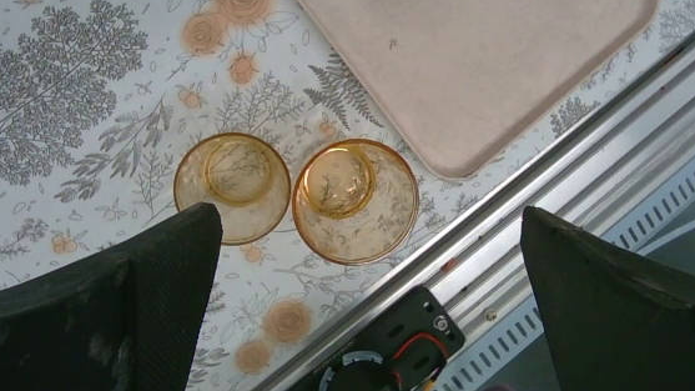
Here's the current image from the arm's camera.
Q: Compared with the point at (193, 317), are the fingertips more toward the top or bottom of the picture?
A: The fingertips are closer to the top edge than the point at (193, 317).
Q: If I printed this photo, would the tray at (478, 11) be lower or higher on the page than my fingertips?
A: The tray at (478, 11) is higher in the photo.
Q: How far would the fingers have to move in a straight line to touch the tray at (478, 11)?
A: It measures 309 millimeters.
